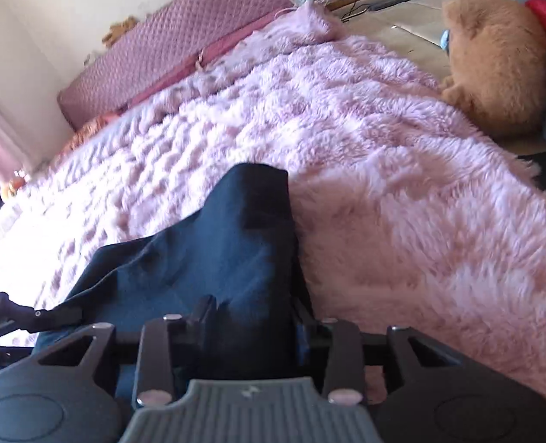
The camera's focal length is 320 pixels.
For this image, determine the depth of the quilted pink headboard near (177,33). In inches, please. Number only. 67.8
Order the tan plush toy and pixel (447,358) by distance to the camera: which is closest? pixel (447,358)
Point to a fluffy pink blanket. (407,205)
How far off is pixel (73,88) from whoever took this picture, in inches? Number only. 77.4
